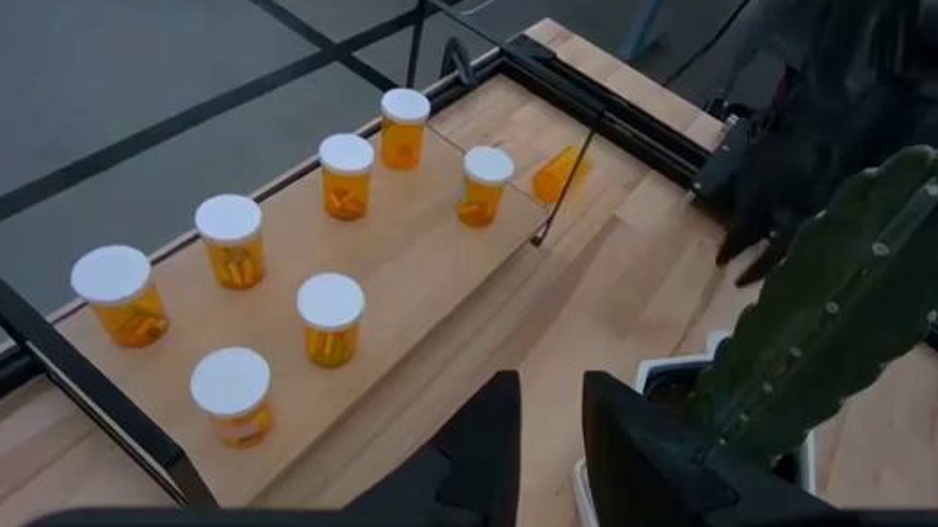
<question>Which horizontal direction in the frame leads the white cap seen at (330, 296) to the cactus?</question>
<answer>right</answer>
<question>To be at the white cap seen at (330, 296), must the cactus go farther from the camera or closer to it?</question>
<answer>farther</answer>
